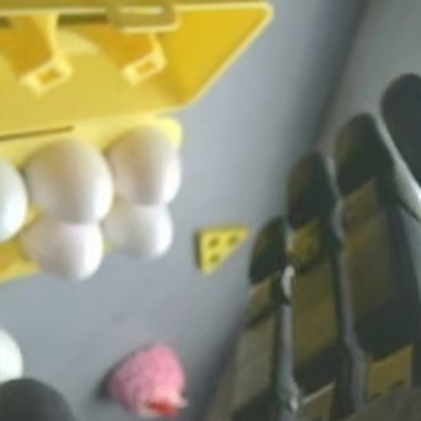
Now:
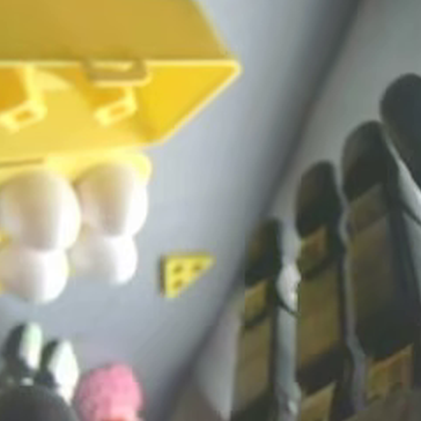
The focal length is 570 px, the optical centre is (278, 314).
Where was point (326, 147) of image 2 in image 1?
[364, 99]
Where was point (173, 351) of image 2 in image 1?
[212, 328]
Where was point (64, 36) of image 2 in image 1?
out of view
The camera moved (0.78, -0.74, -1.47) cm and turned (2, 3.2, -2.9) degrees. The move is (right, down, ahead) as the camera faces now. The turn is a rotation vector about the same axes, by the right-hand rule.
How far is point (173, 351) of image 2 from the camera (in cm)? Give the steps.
Same point in image 1: (212, 328)
Lens distortion: small
With the camera's turn undone = (212, 328) rotated by (-2, -3.2, 2.9) degrees = (178, 344)
Disparity in y = 344 - 351 = -7 px, too small to triangulate
Estimated depth ≈ 59.3 cm
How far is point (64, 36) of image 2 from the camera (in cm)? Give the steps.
Same point in image 1: out of view, so can't triangulate
Estimated depth ≈ 19.5 cm
